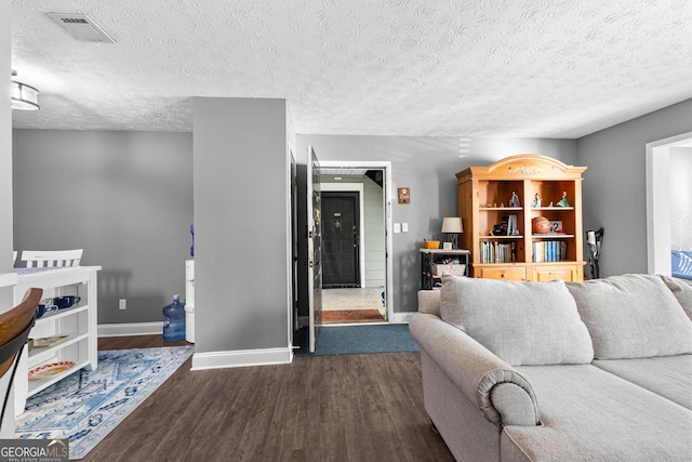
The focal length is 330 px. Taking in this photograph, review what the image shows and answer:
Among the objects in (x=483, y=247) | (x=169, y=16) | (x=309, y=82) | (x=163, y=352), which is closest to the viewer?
(x=169, y=16)

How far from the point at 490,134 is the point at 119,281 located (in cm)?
516

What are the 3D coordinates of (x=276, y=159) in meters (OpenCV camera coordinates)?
(-0.66, -0.68, 3.11)

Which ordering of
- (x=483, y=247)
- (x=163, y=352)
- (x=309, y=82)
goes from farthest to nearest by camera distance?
(x=483, y=247)
(x=163, y=352)
(x=309, y=82)

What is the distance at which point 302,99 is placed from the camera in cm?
318

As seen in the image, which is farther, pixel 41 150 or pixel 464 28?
pixel 41 150

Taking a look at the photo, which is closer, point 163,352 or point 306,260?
point 163,352

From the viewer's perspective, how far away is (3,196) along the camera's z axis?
122cm

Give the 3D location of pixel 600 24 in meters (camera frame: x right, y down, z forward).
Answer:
(1.60, -1.30, 2.05)

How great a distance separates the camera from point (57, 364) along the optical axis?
8.79 ft

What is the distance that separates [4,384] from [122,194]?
3383mm

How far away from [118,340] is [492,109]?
4.97 metres

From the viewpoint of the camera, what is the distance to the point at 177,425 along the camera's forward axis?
6.81 feet

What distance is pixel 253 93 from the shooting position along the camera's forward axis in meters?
3.02

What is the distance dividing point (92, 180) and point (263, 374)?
329cm

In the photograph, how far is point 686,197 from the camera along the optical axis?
462cm

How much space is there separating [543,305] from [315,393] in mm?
1691

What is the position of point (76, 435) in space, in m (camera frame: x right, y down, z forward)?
(-1.62, 1.23, 1.97)

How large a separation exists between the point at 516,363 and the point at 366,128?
322cm

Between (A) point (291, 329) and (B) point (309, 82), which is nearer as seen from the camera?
(B) point (309, 82)

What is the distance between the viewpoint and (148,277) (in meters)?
4.06

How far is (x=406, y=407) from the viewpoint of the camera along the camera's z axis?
2230mm

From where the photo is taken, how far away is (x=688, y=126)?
3277 millimetres
